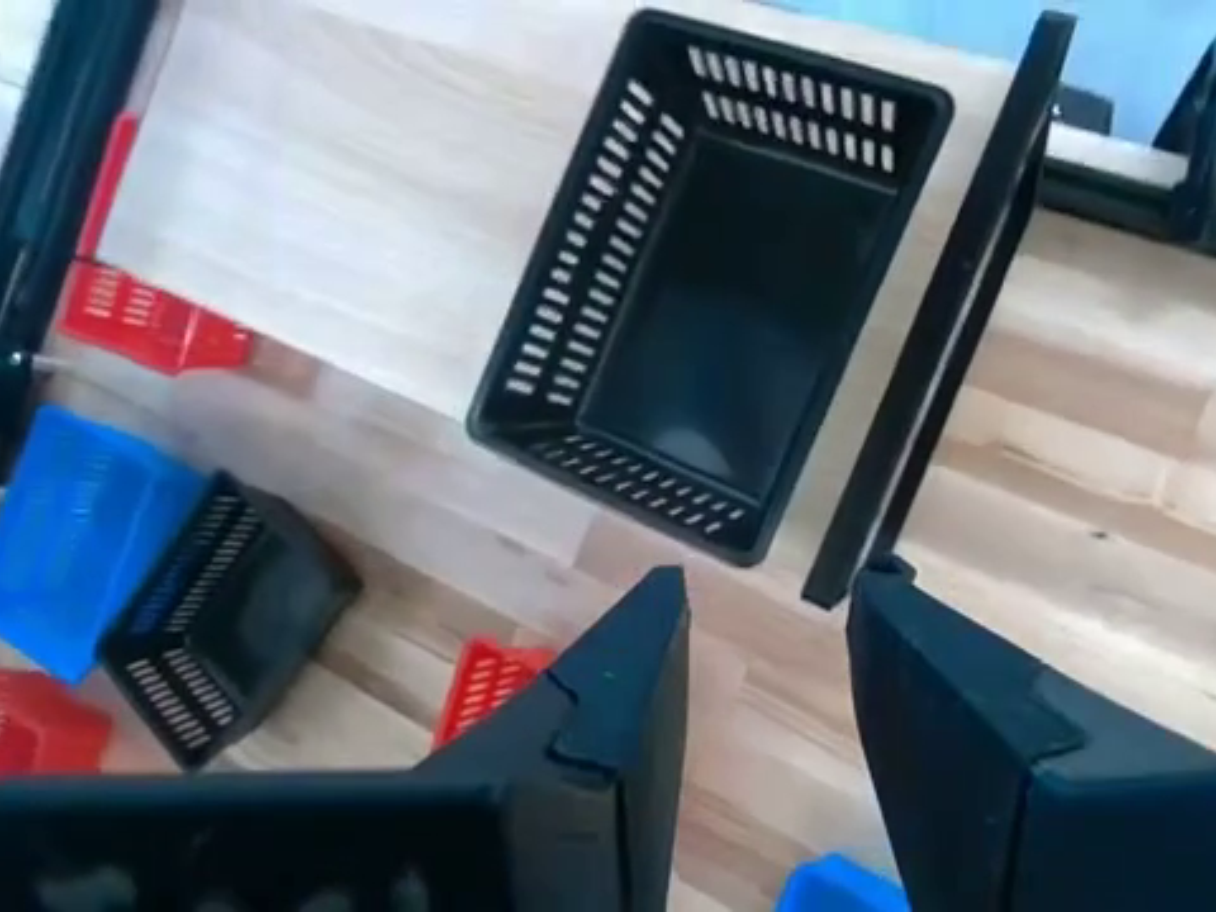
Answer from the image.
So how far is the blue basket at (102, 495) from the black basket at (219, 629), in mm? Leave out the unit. 123
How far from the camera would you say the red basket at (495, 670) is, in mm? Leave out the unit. 452
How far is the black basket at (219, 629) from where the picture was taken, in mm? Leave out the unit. 558
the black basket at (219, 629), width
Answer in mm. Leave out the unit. 160
